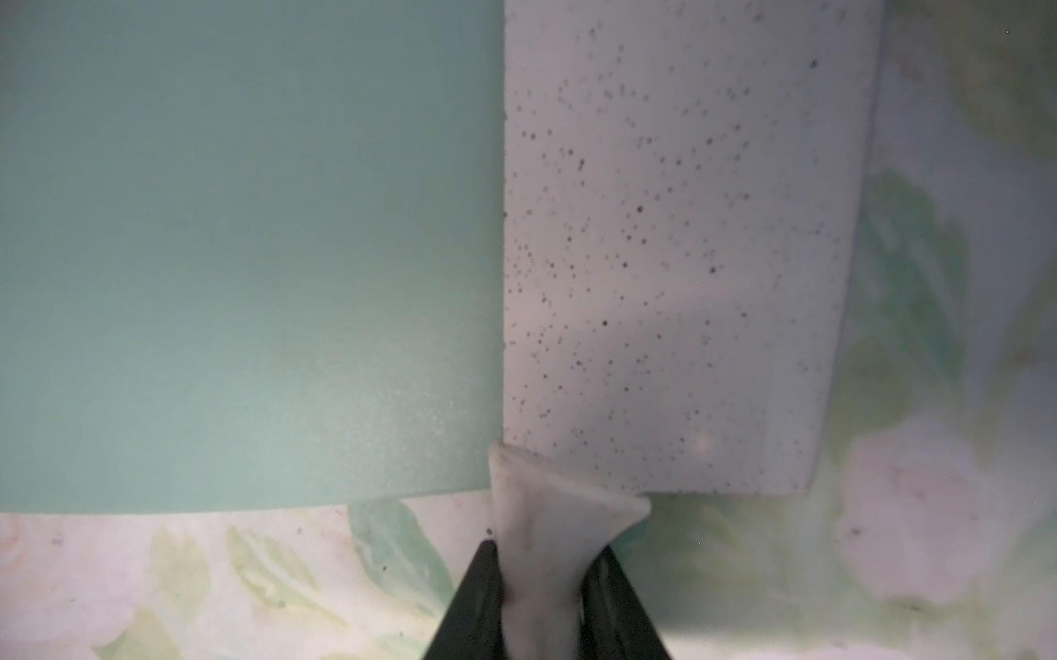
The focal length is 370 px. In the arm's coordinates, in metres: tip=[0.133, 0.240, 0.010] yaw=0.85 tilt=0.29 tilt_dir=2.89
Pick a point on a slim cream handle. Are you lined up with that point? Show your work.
Slim cream handle: pixel (539, 539)
Spot straight below the gripper: (534, 550)
Offset right in the image: about 0.003 m
Offset up in the image: about 0.012 m
Image right, in the arm's axes = (cos(yaw), sin(yaw)) = (cos(0.85), sin(0.85)) = (0.660, 0.751)
Image up, in the arm's axes = (-sin(yaw), cos(yaw)) = (-0.751, 0.660)
Move = offset right * image right + offset up * image up = 0.003 * (0.660, 0.751) + 0.012 * (-0.751, 0.660) = (-0.007, 0.010) m
Goal = tip + move = (0.133, 0.240) + (-0.007, 0.010) = (0.126, 0.250) m
Length of the move = sqrt((-0.007)^2 + 0.010^2) = 0.012 m
Lined up (within 0.02 m)? 0.012 < 0.02, so yes
